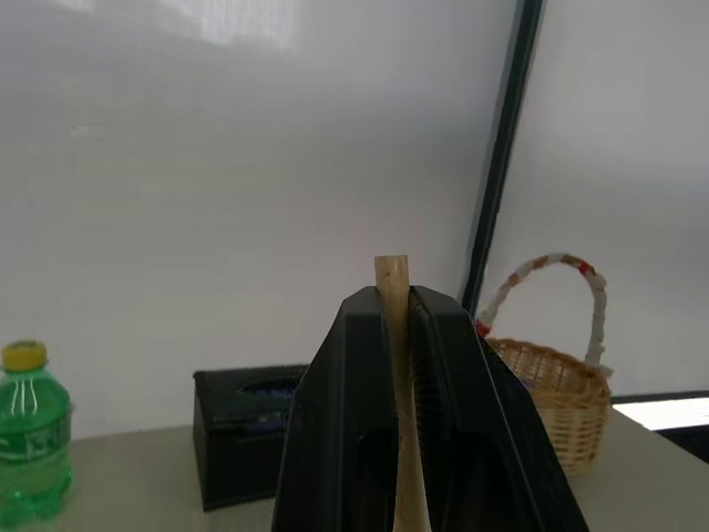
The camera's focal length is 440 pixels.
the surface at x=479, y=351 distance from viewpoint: 6.9 cm
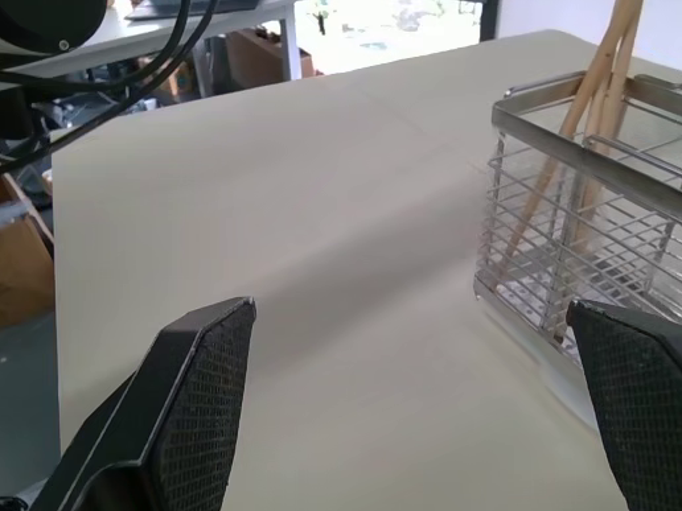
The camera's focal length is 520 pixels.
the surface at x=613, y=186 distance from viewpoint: 21.4 cm
